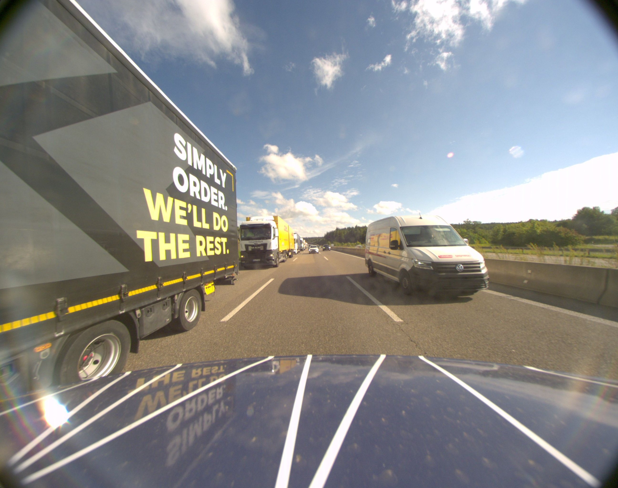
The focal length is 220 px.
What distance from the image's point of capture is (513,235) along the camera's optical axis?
45910mm

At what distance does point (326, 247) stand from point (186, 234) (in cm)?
5263

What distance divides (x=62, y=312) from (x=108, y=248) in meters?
0.71

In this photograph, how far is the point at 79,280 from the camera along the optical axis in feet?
6.83

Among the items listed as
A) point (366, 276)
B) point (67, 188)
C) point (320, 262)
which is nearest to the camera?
point (67, 188)

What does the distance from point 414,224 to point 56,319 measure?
30.4 ft

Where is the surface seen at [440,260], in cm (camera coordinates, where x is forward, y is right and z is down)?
(672, 404, 44)

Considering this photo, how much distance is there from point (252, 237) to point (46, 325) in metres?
14.6

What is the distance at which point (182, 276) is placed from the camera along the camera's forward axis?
3.74m

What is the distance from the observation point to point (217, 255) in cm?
522

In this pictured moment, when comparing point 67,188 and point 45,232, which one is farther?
point 67,188

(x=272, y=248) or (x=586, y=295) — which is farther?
(x=272, y=248)

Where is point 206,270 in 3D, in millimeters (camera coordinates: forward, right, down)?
(4547, -2177, 505)

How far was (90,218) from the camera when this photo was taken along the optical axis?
2.22 m

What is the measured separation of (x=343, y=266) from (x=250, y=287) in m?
8.86

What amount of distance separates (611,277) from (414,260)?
13.1 ft

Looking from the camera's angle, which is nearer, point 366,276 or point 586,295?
point 586,295

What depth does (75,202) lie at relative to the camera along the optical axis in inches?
81.0

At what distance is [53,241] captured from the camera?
190 cm

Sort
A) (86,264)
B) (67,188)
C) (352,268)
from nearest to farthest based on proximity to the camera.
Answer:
(67,188) < (86,264) < (352,268)

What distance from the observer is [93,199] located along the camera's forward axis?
7.35ft

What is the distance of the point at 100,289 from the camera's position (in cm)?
227

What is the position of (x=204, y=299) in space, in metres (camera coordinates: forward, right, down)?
(4.89, -2.38, 1.19)
